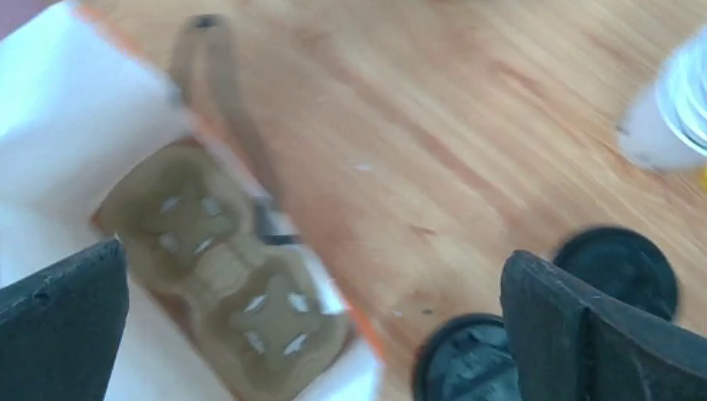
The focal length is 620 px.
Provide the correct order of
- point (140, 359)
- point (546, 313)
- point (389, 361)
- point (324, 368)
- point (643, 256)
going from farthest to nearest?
point (389, 361) → point (324, 368) → point (643, 256) → point (140, 359) → point (546, 313)

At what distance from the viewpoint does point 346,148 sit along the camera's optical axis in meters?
0.542

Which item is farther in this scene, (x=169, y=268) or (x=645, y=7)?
(x=645, y=7)

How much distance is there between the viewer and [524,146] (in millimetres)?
547

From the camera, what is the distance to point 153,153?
19.11 inches

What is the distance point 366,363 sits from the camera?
0.277m

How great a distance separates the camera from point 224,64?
55.1 centimetres

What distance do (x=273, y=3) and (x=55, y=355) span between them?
0.496 metres

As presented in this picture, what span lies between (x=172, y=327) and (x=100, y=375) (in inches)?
13.82

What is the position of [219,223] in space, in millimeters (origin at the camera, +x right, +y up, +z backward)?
(-104, -17, -485)

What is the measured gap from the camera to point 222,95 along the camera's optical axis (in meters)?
0.546

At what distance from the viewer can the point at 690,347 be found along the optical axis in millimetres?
85

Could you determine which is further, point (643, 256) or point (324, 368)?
point (324, 368)

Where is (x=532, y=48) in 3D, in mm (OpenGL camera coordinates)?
(161, 137, -561)

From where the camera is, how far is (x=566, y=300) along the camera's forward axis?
106 millimetres

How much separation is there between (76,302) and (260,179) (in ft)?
1.377

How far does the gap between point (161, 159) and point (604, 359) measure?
447 millimetres

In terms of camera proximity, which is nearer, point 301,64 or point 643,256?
point 643,256

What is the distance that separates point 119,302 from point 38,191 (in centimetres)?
27.0

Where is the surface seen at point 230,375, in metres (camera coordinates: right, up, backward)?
(-0.092, -0.130, -0.467)

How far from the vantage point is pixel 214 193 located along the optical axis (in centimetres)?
48.8

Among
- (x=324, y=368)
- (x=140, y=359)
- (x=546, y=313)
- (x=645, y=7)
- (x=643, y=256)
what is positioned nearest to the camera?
(x=546, y=313)

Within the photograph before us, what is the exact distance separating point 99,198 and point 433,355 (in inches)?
10.95
